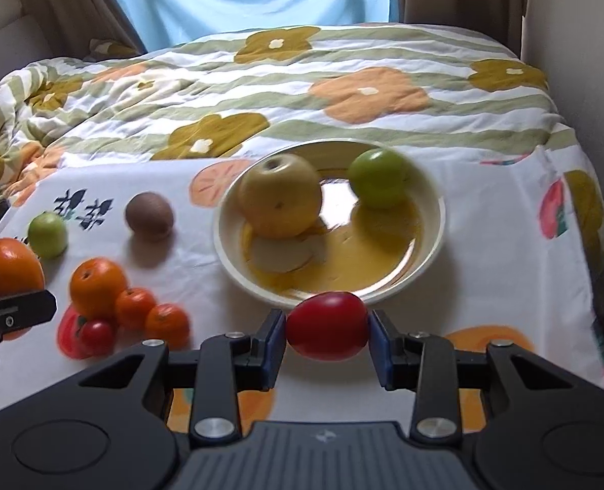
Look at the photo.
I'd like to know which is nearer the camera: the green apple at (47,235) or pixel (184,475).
pixel (184,475)
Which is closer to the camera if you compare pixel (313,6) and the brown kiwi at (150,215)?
brown kiwi at (150,215)
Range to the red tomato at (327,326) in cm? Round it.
13
